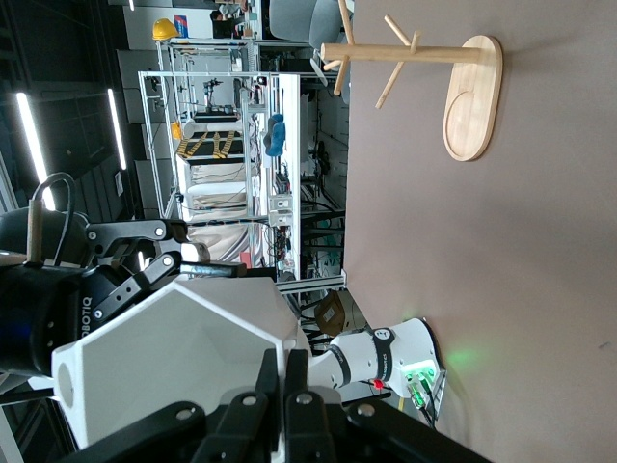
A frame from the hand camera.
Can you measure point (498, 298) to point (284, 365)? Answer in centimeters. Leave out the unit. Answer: 65.7
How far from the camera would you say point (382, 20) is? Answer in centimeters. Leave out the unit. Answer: 107.3
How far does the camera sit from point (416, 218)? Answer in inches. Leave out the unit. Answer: 38.4
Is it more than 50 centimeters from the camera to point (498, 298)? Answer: yes
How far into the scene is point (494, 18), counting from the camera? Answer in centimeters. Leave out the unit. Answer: 63.8
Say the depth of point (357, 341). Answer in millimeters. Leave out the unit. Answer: 895
